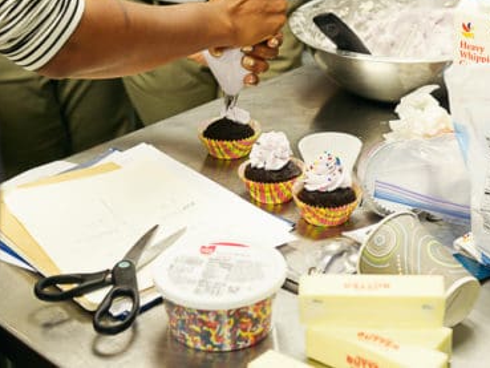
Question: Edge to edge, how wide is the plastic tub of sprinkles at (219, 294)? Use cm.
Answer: Probably around 10.6 centimetres.

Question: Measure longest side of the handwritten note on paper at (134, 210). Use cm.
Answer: About 28.5 centimetres, I think.

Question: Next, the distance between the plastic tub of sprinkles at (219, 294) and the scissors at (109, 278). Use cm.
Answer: It's about 14.1 centimetres.

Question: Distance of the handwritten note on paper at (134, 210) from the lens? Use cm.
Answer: Close to 137.5 centimetres.

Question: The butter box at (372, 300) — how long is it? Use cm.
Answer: Somewhere around 12.4 centimetres.

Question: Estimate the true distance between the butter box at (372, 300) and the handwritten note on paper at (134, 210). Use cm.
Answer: Close to 34.7 centimetres.

